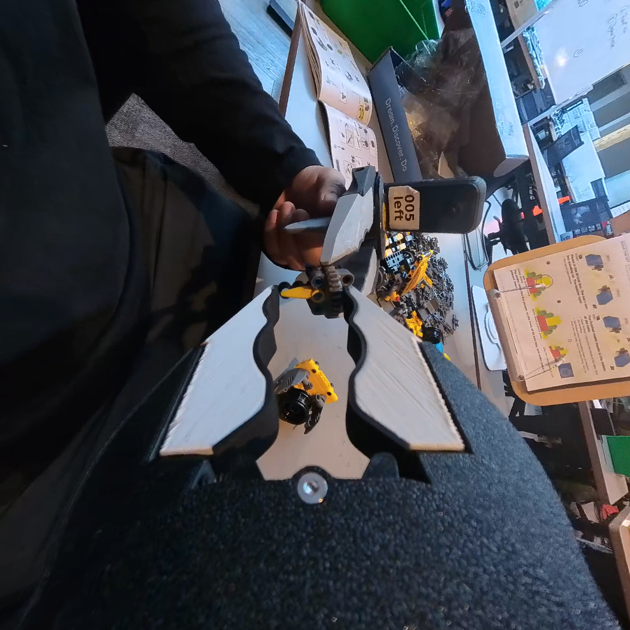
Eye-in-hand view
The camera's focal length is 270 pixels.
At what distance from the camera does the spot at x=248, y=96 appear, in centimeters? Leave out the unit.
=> 23.1
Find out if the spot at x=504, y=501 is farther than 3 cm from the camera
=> Yes.
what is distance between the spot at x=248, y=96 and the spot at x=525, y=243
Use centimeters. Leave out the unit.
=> 261.9
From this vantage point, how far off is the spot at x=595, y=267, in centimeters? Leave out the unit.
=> 55.5
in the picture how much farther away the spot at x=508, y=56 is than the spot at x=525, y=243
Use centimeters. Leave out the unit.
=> 49.2
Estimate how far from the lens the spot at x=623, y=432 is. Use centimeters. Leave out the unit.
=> 151.4
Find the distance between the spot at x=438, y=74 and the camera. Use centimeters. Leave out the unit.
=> 52.8
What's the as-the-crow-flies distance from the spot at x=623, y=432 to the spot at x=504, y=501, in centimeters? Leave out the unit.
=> 232.7
